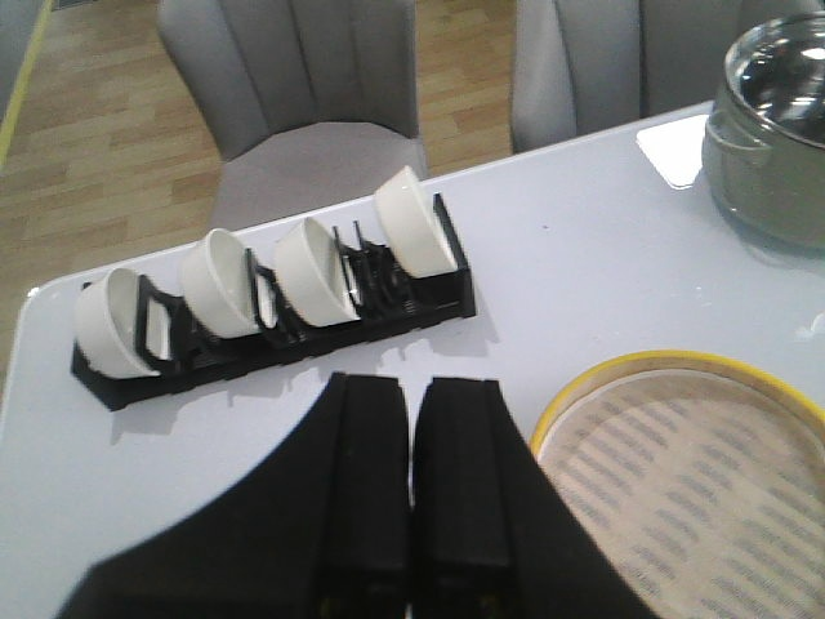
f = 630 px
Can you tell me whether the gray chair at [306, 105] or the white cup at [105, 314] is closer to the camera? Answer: the white cup
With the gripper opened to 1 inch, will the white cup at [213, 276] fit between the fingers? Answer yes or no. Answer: no
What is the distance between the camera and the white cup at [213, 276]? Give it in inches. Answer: 24.0 inches
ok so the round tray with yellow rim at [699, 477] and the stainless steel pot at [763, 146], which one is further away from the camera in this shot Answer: the stainless steel pot
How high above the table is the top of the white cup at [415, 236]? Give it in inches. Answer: 6.0 inches
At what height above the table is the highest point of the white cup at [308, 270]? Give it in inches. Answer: 5.0 inches
